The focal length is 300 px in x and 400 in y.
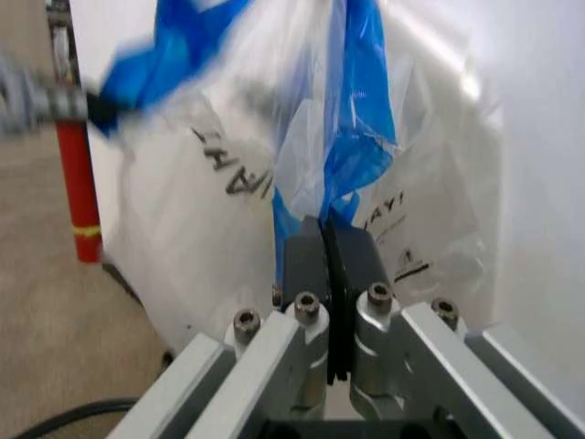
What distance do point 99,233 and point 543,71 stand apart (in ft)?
3.509

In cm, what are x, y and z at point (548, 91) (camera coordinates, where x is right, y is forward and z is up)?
(22.7, 25.7, 8.5)

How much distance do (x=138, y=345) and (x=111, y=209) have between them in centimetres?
30.6

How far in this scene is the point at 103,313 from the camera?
78.7 centimetres

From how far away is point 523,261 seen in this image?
0.289m

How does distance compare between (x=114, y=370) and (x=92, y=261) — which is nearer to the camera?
(x=114, y=370)

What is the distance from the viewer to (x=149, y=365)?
0.669 meters

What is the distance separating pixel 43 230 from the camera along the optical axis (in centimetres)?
111.6

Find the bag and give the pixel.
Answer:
[202, 229]

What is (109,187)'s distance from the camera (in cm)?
81.2

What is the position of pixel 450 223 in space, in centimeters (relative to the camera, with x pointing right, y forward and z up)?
(15.0, 27.5, -0.1)

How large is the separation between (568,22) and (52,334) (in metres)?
0.985

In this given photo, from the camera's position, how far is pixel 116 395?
0.606 m

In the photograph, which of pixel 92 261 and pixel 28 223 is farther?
pixel 28 223

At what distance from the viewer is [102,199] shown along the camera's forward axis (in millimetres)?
855

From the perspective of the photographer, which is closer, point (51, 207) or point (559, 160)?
point (559, 160)

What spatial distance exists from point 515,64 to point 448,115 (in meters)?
0.066

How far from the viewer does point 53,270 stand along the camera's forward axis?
3.018ft
